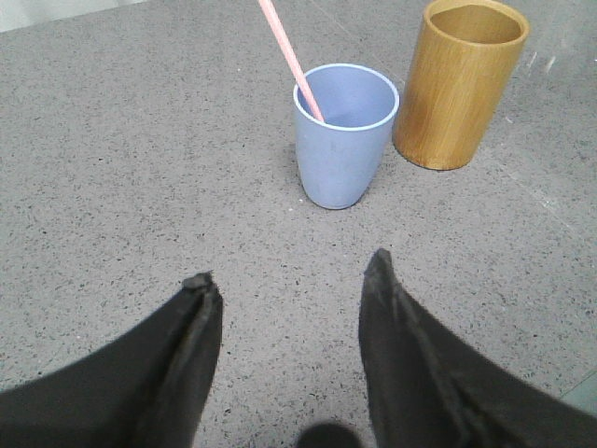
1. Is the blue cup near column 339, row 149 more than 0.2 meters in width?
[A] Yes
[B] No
B
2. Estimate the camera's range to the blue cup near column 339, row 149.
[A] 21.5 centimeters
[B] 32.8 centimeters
B
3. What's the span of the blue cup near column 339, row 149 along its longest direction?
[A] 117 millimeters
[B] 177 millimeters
A
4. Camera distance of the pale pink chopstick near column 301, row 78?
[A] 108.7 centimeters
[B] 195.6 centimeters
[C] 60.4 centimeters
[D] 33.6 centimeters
D
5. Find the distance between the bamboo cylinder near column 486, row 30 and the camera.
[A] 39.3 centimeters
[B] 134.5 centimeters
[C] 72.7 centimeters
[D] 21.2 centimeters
A
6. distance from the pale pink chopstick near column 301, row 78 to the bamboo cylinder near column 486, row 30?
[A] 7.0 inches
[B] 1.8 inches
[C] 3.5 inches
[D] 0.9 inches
A
